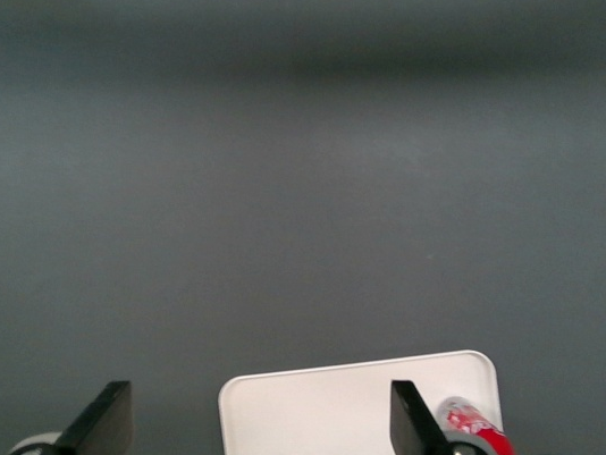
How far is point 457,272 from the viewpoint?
614 millimetres

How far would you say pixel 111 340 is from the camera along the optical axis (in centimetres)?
59.7

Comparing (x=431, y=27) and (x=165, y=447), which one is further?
(x=431, y=27)

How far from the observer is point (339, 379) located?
602mm

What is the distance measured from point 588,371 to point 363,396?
312 millimetres

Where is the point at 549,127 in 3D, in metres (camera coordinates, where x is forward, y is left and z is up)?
(0.627, -0.345, 0.140)

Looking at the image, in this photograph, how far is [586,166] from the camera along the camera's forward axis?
62.6cm

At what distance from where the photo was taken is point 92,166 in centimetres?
60.8

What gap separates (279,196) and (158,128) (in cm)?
19.7

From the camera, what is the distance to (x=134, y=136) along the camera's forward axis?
0.611m

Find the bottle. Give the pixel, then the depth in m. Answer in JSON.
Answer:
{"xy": [473, 430], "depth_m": 0.528}

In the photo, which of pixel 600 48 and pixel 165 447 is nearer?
pixel 165 447

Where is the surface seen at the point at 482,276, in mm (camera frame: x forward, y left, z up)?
(614, -249, -68)

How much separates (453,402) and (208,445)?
13.52 inches

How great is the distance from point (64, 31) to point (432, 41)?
526 millimetres

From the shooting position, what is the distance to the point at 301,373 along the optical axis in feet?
1.972

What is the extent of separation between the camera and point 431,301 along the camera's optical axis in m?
0.611

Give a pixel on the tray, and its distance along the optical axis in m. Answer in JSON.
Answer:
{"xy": [326, 430], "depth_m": 0.597}
